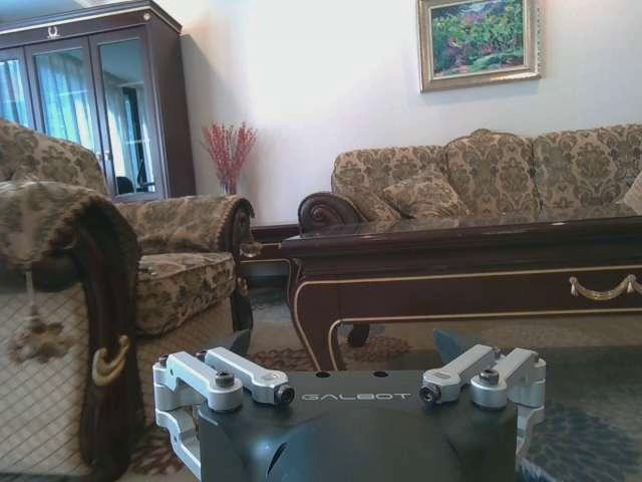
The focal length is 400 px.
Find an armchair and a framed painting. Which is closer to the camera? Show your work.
Armchair: at (110, 286), depth ~ 89.8 cm
Framed painting: at (475, 42), depth ~ 270.1 cm
Depths: 89.8 < 270.1
Closer: armchair
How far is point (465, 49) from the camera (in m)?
2.719
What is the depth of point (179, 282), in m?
1.103
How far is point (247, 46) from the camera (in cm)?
297.1
